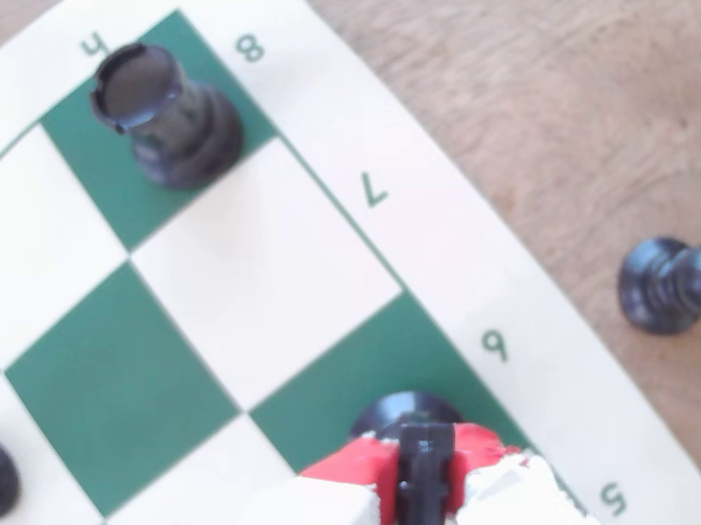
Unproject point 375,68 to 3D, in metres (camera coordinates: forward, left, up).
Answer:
(0.147, -0.005, 0.038)

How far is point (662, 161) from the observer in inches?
5.57

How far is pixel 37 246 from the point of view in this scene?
14.7cm

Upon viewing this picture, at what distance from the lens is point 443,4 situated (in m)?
0.148

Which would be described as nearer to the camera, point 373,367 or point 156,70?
point 156,70

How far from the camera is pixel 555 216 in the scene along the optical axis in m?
0.142

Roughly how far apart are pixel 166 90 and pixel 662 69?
0.316 ft

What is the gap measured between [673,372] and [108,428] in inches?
4.27

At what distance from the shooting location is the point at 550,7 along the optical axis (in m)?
0.147

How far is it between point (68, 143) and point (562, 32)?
0.333 feet

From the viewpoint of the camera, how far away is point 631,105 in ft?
0.470

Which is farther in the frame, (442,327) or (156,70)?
(442,327)

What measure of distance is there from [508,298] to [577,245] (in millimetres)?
17

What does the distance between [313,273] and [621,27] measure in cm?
8.0

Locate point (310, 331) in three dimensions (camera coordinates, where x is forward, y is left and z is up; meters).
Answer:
(0.141, 0.007, -0.012)

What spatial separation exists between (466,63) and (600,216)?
3.9 cm

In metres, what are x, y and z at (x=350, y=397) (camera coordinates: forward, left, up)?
(0.140, 0.000, -0.024)

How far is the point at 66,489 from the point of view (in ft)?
0.463

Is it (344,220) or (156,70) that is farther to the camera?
(344,220)

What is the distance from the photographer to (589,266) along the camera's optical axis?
0.460 ft

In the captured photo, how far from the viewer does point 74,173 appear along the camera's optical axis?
5.82 inches
